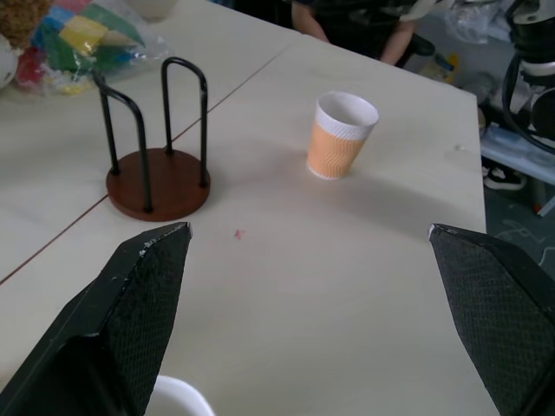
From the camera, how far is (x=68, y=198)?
1.037ft

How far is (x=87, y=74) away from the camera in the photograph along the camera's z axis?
416 mm

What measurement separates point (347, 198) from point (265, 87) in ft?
0.795

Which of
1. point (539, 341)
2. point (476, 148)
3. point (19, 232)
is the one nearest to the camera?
point (539, 341)

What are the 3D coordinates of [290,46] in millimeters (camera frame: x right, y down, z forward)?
(25, -317, 662)

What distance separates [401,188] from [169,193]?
0.270 m

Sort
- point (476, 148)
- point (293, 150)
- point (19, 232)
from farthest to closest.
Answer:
1. point (476, 148)
2. point (293, 150)
3. point (19, 232)

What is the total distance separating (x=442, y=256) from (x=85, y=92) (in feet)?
1.550

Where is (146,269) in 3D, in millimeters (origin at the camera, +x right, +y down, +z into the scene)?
(-28, 13, 72)

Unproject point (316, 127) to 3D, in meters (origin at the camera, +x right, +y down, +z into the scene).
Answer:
(0.042, -0.087, 0.367)

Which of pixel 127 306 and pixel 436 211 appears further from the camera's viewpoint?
pixel 436 211

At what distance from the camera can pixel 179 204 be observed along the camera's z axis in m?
0.321

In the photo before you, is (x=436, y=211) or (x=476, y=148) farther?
(x=476, y=148)

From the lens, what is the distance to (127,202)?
312 millimetres

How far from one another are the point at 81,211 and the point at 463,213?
16.29 inches

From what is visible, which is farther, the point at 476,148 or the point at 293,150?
the point at 476,148

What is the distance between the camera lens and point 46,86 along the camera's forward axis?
390 mm

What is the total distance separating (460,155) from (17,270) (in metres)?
0.544

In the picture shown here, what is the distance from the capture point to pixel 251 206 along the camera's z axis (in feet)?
1.137

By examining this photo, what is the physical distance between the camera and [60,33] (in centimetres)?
39.9

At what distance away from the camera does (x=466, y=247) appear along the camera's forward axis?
3.25 inches

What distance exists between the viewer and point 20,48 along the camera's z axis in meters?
0.348

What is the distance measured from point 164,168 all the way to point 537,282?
1.095ft
